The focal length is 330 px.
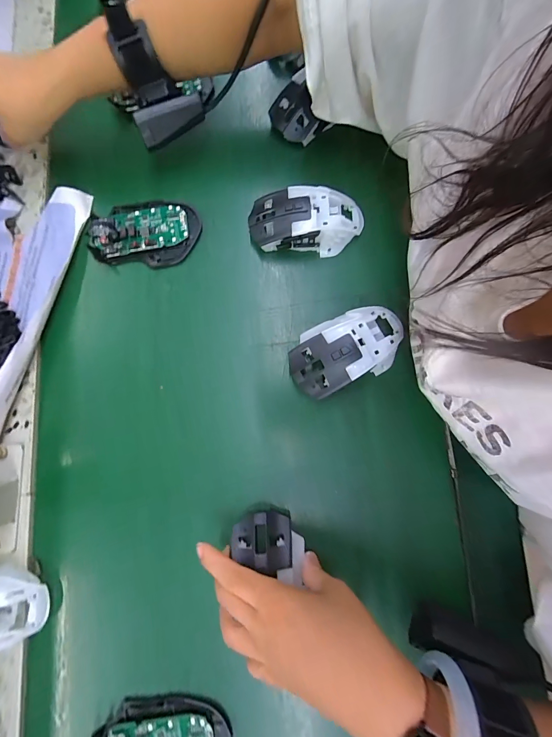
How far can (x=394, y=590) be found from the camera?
0.901ft

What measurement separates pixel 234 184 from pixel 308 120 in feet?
0.35

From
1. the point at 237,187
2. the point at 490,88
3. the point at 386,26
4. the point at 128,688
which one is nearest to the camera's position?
the point at 490,88

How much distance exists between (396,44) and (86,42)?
0.25 metres

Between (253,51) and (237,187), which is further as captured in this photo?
(237,187)

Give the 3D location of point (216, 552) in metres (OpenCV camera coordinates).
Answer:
(-0.047, 0.145, 0.258)

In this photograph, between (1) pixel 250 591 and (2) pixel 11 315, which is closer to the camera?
(1) pixel 250 591

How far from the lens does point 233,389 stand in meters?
0.38

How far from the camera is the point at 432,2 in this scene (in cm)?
19.3

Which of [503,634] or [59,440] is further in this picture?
[59,440]

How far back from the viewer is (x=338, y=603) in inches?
8.64

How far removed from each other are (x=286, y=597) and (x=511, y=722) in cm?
13.8

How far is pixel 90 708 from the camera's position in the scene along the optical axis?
0.28 metres

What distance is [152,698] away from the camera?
0.28 meters

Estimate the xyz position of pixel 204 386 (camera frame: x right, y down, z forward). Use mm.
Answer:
(-82, 21, 376)

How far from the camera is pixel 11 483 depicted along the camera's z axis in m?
0.30

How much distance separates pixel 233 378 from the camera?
384 mm

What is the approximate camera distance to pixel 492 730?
0.585ft

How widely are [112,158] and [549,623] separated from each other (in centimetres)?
60.2

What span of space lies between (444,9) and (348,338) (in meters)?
0.21

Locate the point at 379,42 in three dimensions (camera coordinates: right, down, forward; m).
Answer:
(0.075, -0.236, 0.237)

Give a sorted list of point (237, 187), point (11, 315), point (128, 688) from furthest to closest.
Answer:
point (237, 187) > point (11, 315) > point (128, 688)

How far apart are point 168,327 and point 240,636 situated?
11.18 inches
